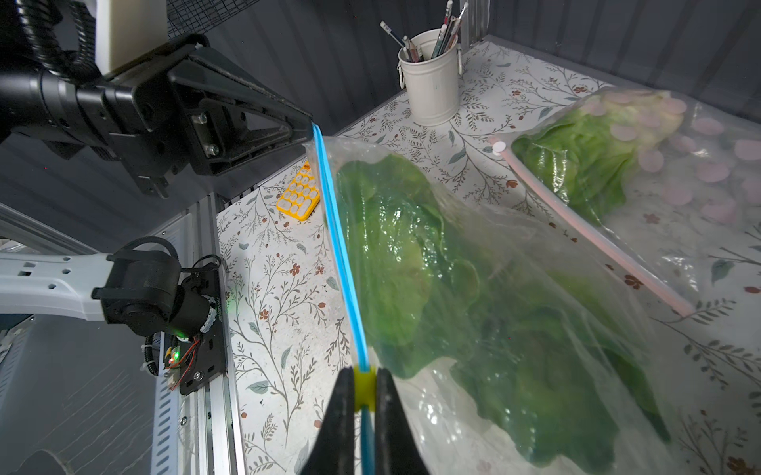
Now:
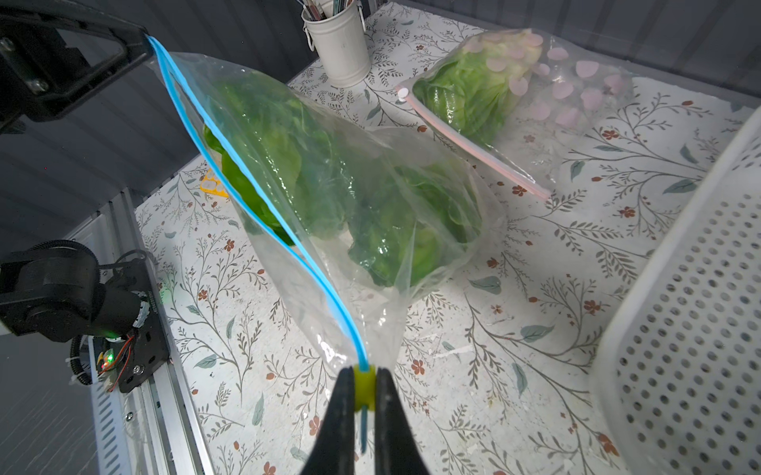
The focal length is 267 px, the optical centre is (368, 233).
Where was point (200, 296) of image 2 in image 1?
[261, 315]
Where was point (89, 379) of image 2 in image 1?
[156, 369]
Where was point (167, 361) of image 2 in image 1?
[223, 373]
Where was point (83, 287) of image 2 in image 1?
[170, 294]
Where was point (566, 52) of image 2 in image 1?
[720, 125]
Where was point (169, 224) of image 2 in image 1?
[243, 235]
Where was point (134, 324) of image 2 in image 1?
[201, 329]
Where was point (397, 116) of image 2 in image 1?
[484, 165]
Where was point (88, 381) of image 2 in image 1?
[155, 371]
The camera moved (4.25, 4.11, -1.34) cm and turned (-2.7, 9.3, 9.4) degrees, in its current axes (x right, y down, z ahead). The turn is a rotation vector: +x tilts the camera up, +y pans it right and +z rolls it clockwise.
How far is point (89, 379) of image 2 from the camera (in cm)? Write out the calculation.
Same point in image 1: (156, 369)
Lens distortion: small, but non-square pixels can throw off triangulation
Estimated depth ≈ 38.3 cm
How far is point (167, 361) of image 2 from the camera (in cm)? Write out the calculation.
Same point in image 1: (223, 373)
Lens distortion: small, but non-square pixels can throw off triangulation
Estimated depth ≈ 36.5 cm
